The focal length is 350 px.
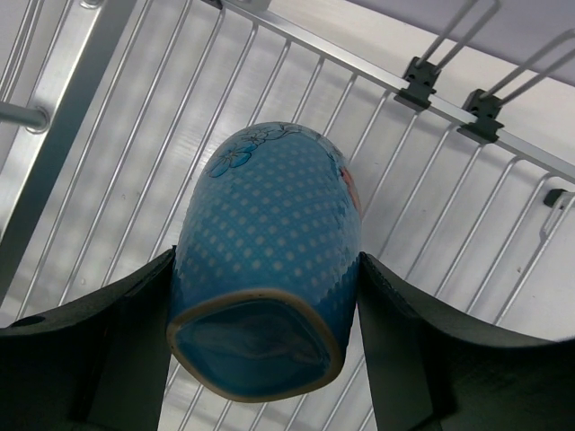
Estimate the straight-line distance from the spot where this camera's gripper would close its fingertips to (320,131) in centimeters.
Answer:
15.7

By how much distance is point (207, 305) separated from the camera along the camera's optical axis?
10.2 centimetres

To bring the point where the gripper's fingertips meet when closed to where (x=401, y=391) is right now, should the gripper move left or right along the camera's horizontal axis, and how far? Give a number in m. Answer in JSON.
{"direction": "right", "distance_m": 0.035}

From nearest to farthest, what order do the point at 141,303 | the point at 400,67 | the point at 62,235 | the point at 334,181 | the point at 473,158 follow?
the point at 141,303 < the point at 334,181 < the point at 473,158 < the point at 400,67 < the point at 62,235

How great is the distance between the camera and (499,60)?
264mm

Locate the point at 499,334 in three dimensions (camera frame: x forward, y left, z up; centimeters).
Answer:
(6.8, -4.2, -2.3)

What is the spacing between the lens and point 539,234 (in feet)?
0.915

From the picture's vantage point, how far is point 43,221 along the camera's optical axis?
29.2 cm

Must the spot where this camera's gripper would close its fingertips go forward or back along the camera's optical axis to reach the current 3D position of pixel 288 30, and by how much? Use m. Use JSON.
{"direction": "forward", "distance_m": 0.052}

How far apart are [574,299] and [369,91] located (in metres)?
0.237

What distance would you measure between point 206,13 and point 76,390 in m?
0.276

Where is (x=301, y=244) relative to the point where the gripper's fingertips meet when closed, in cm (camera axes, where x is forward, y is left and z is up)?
(-4.0, -1.1, 0.9)

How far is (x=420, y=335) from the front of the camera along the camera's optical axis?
3.01 inches

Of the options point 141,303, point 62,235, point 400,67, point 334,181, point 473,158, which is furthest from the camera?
point 62,235

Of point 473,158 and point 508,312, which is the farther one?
point 508,312

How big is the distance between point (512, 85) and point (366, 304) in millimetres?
239

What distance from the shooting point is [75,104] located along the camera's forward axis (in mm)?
80

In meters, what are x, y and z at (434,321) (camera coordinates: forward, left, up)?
(0.078, -0.033, -0.023)

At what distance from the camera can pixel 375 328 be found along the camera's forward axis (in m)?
0.116

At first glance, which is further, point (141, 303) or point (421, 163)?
point (421, 163)

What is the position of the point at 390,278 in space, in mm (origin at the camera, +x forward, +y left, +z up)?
(111, -33, -19)

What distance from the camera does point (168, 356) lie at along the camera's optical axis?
0.125 m

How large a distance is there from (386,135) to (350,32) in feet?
0.271

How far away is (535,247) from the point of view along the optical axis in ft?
0.920

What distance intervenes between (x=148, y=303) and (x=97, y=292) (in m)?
0.015

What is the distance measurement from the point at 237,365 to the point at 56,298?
26.0 cm

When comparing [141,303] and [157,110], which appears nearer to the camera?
[141,303]
